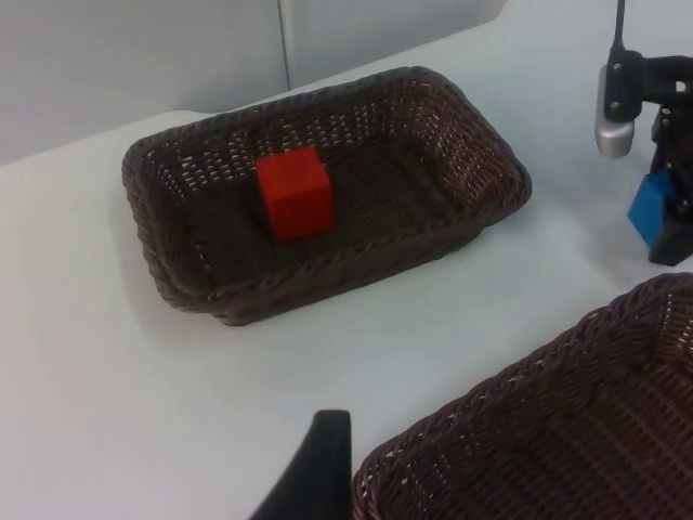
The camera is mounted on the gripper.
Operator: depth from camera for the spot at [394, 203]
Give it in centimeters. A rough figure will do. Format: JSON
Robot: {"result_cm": 57}
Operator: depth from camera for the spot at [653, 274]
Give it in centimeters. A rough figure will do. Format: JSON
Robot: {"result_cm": 54}
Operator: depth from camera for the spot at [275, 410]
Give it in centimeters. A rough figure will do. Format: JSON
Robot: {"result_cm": 47}
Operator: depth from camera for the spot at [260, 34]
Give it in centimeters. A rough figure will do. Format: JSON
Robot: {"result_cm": 67}
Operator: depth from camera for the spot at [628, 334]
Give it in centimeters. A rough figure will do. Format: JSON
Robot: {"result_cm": 45}
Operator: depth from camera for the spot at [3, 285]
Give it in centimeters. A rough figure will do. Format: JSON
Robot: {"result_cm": 54}
